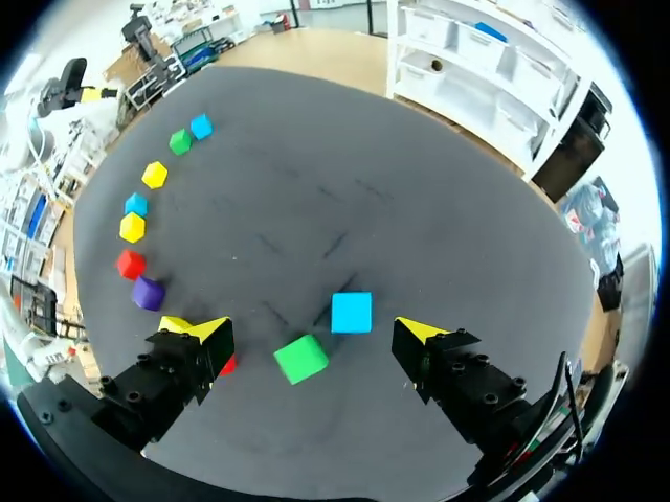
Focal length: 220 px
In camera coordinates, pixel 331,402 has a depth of 6.4 in.
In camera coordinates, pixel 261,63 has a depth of 76.4 in.
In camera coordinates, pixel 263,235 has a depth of 9.1 in.
